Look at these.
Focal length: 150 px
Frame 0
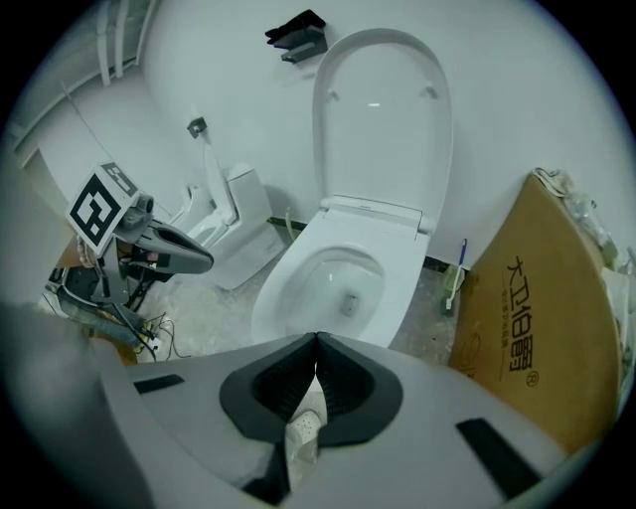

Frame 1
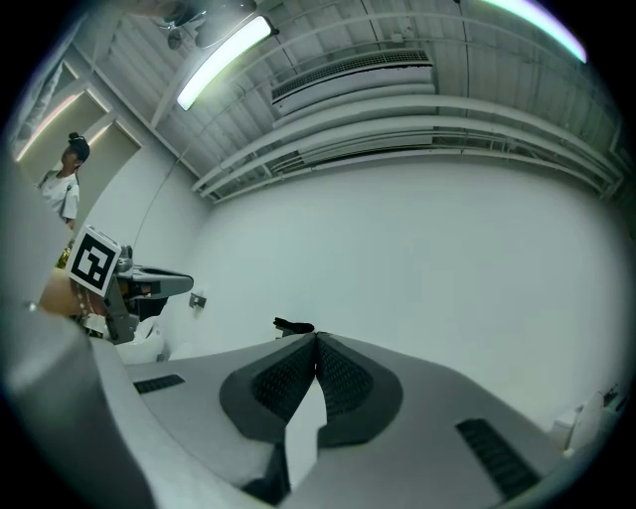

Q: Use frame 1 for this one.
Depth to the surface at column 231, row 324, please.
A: 985 mm
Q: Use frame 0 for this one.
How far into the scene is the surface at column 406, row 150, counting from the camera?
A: 304 mm
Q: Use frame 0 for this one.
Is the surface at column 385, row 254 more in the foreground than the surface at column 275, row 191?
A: yes
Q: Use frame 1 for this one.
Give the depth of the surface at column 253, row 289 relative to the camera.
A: 1061 mm
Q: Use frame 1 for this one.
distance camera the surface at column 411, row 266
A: 734 mm
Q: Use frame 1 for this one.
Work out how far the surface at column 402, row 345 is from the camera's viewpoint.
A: 576 mm
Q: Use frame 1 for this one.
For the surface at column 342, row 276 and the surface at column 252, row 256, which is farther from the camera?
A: the surface at column 252, row 256
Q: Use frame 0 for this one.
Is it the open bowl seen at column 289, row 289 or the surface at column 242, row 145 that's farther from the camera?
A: the surface at column 242, row 145
